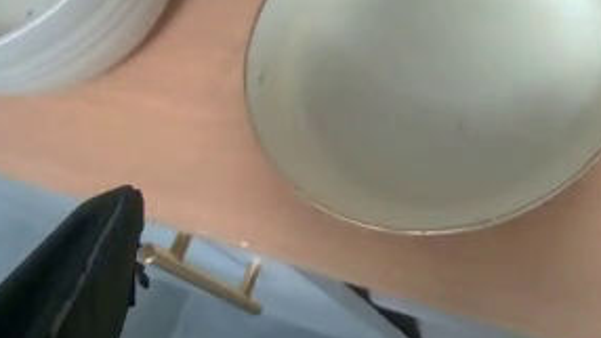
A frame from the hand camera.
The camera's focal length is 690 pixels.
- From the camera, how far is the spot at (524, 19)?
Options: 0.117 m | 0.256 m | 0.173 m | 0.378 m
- 0.256 m
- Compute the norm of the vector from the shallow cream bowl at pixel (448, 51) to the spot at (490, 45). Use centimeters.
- 1.6 cm
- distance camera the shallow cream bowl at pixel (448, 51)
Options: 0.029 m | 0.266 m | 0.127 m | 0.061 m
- 0.266 m
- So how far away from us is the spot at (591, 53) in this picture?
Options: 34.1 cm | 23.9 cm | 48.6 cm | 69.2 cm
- 23.9 cm
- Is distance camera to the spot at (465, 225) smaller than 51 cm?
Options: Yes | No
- Yes
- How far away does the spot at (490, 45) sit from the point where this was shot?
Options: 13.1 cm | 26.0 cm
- 26.0 cm
